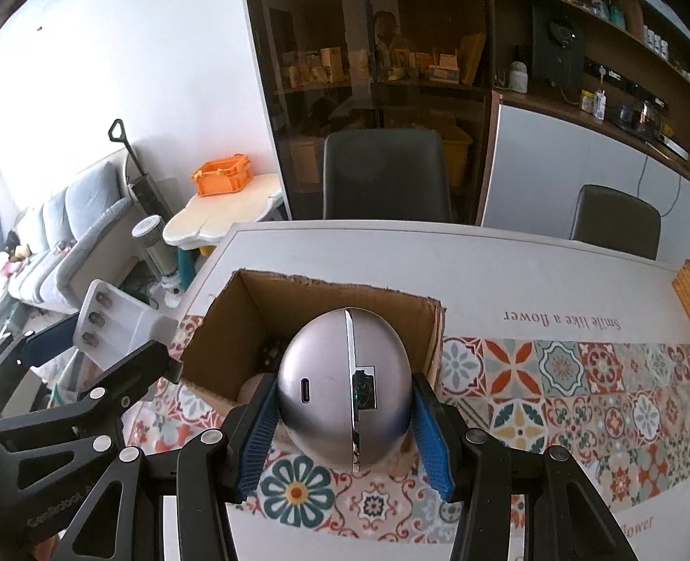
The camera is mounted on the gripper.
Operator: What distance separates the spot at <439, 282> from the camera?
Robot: 49.3 cm
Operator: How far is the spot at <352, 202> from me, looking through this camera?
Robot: 89.9 cm
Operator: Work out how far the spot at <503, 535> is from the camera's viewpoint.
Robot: 3.7 cm
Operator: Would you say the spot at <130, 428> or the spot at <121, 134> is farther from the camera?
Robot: the spot at <121, 134>
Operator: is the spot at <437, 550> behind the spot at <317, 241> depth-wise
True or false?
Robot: false
